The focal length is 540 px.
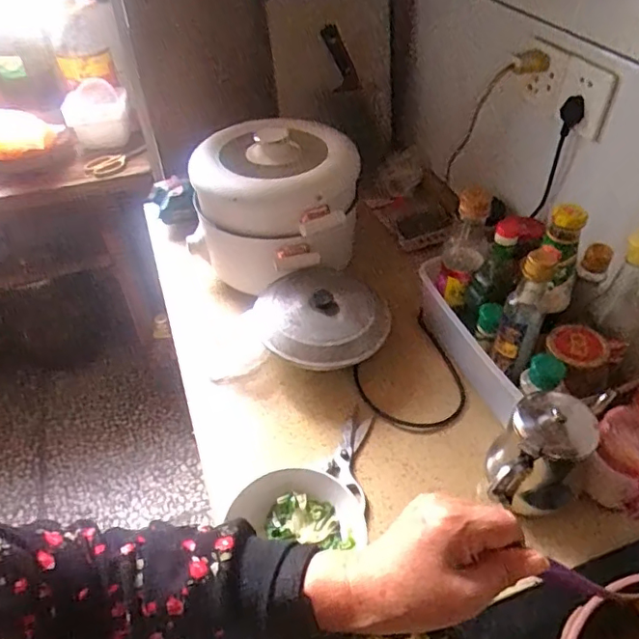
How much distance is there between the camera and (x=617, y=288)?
0.665 metres

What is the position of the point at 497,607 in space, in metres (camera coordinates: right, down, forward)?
(0.186, 0.300, 0.563)

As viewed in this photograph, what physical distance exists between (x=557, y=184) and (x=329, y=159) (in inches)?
13.13

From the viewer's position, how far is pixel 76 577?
0.337 meters

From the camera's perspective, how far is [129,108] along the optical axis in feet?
4.921

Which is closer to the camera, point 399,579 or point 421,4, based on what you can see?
point 399,579

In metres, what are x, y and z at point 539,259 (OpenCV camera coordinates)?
(0.243, -0.067, 0.597)

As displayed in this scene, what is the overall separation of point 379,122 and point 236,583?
1016 mm

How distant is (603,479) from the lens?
2.036 feet

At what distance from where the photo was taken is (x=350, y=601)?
1.092ft

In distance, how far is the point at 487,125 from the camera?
83.9cm

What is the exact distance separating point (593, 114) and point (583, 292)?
22.8cm

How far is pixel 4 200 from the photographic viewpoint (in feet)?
4.611

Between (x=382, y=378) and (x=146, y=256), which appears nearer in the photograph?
(x=382, y=378)

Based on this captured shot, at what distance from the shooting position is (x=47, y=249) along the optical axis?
1.523 metres

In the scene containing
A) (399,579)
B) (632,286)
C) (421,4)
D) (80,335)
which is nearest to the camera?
(399,579)

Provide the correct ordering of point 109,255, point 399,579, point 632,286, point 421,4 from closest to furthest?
1. point 399,579
2. point 632,286
3. point 421,4
4. point 109,255

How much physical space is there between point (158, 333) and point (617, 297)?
3.923ft

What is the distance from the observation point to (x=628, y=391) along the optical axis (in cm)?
66.4

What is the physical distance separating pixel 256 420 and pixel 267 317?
15.2cm

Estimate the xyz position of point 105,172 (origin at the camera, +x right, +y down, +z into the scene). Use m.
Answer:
(-0.567, -0.391, 1.432)

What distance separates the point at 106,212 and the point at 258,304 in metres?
0.803

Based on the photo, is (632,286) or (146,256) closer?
(632,286)
